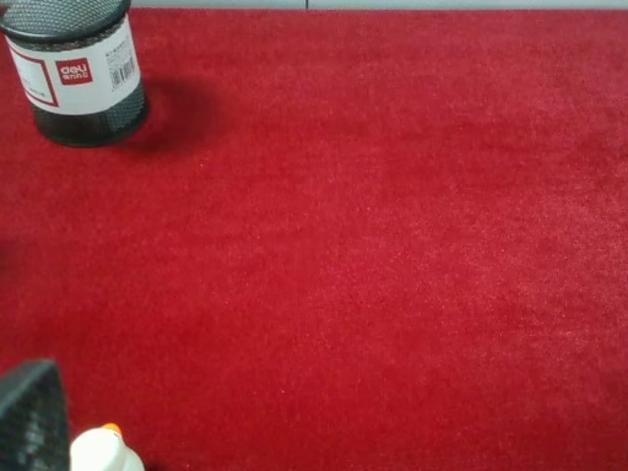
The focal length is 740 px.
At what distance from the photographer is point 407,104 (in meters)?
0.575

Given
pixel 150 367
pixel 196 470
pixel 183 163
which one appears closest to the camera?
pixel 196 470

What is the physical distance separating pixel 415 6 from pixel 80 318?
421 millimetres

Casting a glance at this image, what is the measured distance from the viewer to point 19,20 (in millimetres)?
500

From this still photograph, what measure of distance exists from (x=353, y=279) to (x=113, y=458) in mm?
180

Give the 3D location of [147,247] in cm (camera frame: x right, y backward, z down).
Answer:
(-10.7, -47.9, 0.7)

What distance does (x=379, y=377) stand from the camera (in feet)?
1.364

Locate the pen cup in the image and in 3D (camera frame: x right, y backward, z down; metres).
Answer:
(68, 55), at (-0.159, -0.483, -0.117)

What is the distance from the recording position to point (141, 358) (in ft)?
1.393

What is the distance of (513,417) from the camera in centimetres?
39.9

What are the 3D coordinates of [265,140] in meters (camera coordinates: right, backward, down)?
(-0.036, -0.546, -0.071)

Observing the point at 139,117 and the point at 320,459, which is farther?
the point at 139,117

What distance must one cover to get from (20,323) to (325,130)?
250 mm

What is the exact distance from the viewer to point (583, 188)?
515 mm

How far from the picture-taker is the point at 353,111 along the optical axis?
57.0cm

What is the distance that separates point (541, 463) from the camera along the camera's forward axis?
1.258ft

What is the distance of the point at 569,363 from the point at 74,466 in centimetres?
26.8

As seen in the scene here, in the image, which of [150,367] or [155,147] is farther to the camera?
[155,147]
